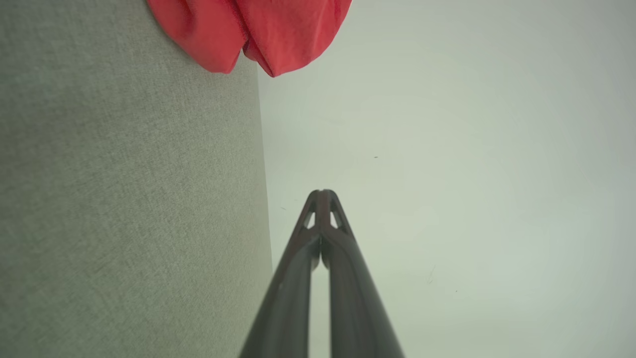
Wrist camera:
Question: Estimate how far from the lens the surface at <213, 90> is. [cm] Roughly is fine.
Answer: about 20 centimeters

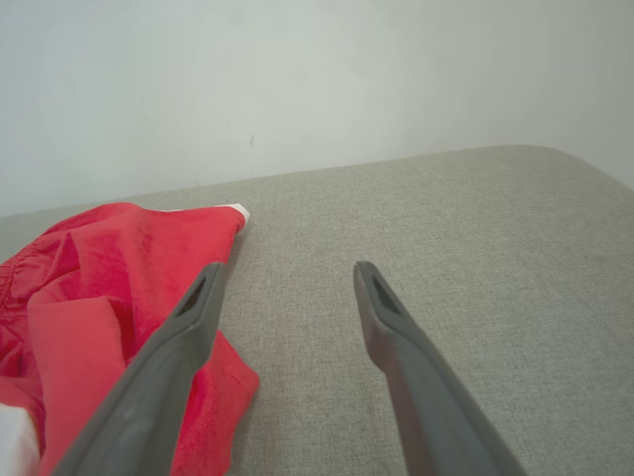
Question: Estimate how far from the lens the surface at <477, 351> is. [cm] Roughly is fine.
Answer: about 19 centimeters

